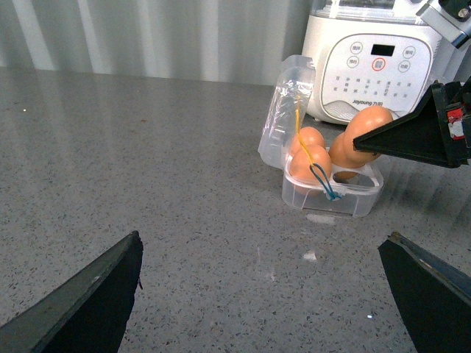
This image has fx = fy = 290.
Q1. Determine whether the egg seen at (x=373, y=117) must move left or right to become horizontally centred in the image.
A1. Left

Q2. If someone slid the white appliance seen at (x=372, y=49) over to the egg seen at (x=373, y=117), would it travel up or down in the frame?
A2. Down

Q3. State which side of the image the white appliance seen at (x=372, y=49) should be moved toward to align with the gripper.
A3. Left

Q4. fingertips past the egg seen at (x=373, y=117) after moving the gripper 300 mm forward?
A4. Yes

